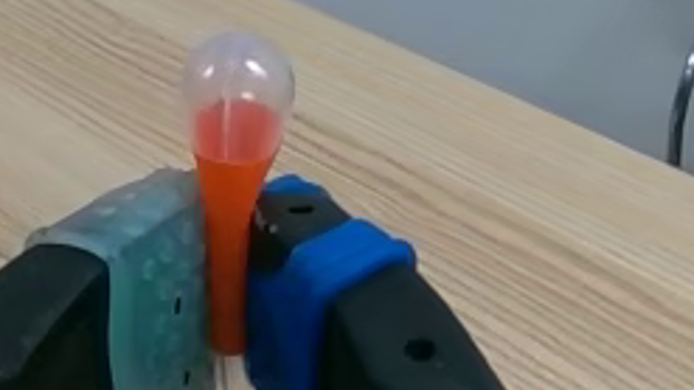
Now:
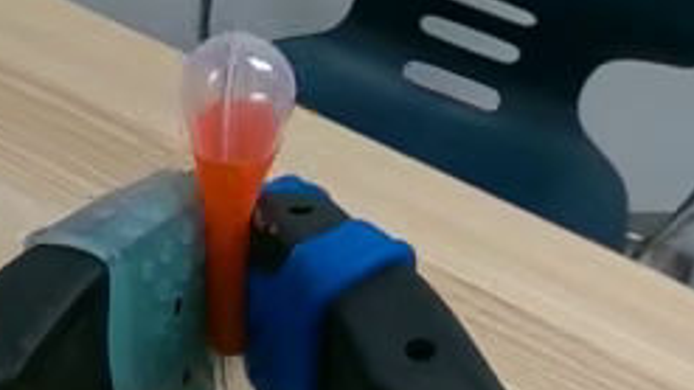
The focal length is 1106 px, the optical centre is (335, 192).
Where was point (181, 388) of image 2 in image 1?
on the gripper
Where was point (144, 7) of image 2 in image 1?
[598, 113]
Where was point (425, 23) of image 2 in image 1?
out of view
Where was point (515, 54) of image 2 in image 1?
out of view
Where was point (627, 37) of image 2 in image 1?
out of view
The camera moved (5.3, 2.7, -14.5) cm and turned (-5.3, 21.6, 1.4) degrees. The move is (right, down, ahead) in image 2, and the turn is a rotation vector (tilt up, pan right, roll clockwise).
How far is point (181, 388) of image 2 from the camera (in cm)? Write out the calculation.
In image 1: it moves with the camera, so can't triangulate
Depth ~ 11.7 cm
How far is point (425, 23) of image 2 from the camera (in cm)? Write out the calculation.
In image 1: out of view, so can't triangulate
Depth ~ 113.3 cm
